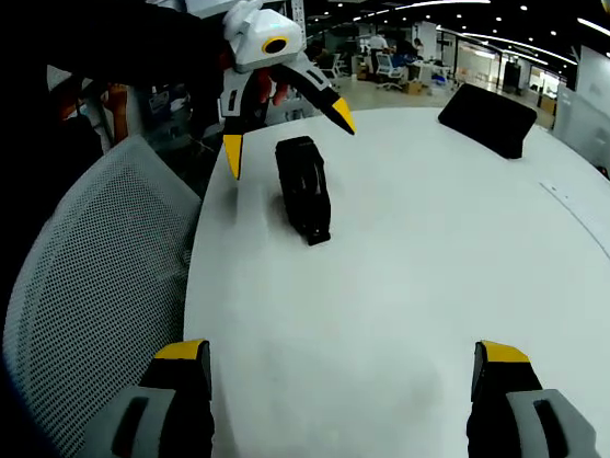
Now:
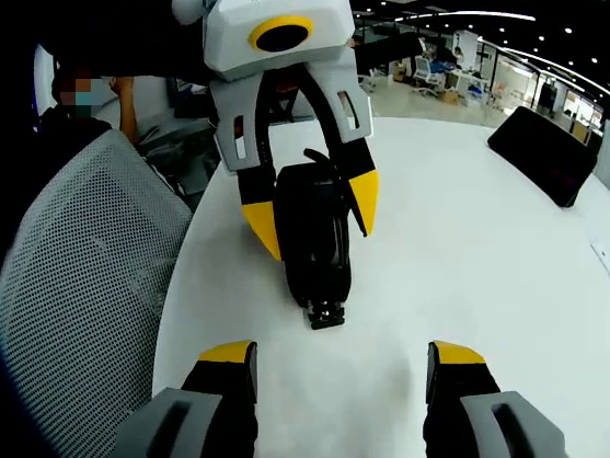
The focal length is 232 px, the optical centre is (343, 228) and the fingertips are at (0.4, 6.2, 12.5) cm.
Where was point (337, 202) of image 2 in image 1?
[316, 155]
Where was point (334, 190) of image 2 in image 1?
[312, 147]
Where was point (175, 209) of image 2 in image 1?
[188, 199]
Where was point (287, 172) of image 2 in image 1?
[281, 144]
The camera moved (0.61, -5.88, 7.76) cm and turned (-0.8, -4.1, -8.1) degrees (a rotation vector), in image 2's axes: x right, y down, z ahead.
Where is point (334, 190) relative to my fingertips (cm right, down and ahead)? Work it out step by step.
In image 1: (312, 147)
Lens distortion: too large to triangulate
Depth by eye: about 13.2 cm
Right of the camera = (x - centre x) * depth / focal length = (334 - 343) * 13.2 / 232 = -0.5 cm
Down from the camera = (y - centre y) * depth / focal length = (190 - 228) * 13.2 / 232 = -2.2 cm
Offset = (right, down, depth) - fingertips = (-0.5, -2.2, 13.2) - (0.4, 6.2, 12.5) = (-0.9, -8.4, 0.7) cm
Would closing now pinch that exact spot? no
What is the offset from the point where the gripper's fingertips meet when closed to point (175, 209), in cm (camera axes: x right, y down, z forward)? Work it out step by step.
In image 1: (188, 199)
Lens distortion: too large to triangulate
Depth by eye: about 24.1 cm
Right of the camera: about -21.4 cm
Down from the camera: about -2.4 cm
Offset = (right, down, depth) - fingertips = (-21.4, -2.4, 24.1) - (0.4, 6.2, 12.5) = (-21.8, -8.6, 11.6) cm
Would closing now pinch that exact spot? no
